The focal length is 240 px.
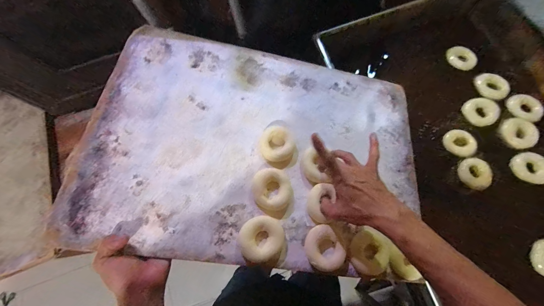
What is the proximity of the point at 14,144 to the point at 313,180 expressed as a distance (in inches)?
38.89

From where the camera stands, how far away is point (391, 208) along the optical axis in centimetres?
32.2

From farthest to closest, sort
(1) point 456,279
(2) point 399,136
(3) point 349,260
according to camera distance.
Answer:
(2) point 399,136 > (3) point 349,260 > (1) point 456,279

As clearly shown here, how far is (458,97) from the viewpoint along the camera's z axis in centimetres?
60.8

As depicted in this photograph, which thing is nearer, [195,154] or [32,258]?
[195,154]

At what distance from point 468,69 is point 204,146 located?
2.288 ft

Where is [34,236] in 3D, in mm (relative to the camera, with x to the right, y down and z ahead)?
(-707, 248, 705)

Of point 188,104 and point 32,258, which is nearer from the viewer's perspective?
point 188,104

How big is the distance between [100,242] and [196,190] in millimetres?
146

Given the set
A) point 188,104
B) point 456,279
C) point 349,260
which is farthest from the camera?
point 188,104

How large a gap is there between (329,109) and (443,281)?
0.339 m

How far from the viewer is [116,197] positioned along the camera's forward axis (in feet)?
1.188

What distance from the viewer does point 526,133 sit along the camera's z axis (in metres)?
0.549

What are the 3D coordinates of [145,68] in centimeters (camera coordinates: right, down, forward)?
(-23.8, -16.0, 44.7)

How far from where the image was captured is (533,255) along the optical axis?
49.7 centimetres

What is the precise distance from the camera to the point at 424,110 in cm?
61.1

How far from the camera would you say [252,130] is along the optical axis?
0.447 metres

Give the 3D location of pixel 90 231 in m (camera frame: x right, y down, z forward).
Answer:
(-0.259, 0.113, 0.339)

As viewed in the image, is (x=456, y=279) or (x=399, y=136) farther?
(x=399, y=136)

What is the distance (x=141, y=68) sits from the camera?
444mm

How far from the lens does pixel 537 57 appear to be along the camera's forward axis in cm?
56.8

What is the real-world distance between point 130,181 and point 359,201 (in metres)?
0.350

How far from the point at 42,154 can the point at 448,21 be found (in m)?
1.263
